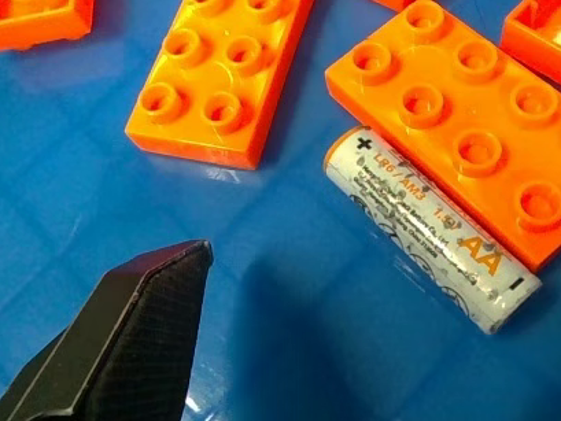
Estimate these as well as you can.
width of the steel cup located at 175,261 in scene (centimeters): no steel cup in view
true width of the battery located at 431,229 (centimeters): 1.3
